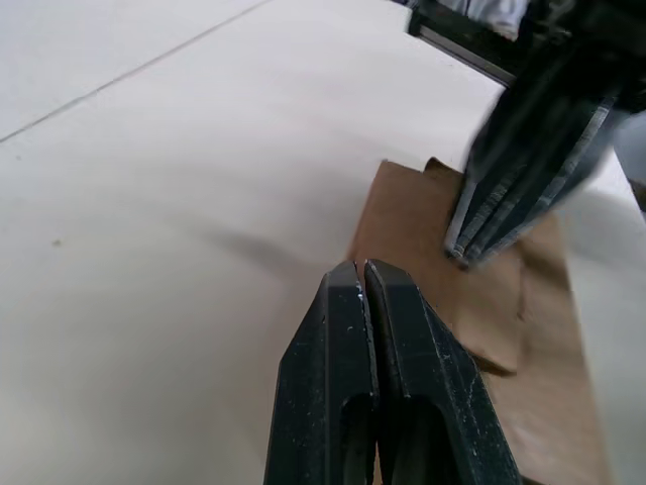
**Compared with pixel (574, 340), is pixel (425, 342) closer to the camera? Reply YES or NO.**
YES.

**Estimate depth: pixel (537, 142). Give it in cm.**
Roughly 10.0 cm.

**Less than 16 cm between the lens and pixel (508, 413)? Reply YES or NO.**
YES.

**I want to know how far pixel (462, 228) is from the camera. Give it in cm.**
Roughly 9.7 cm.

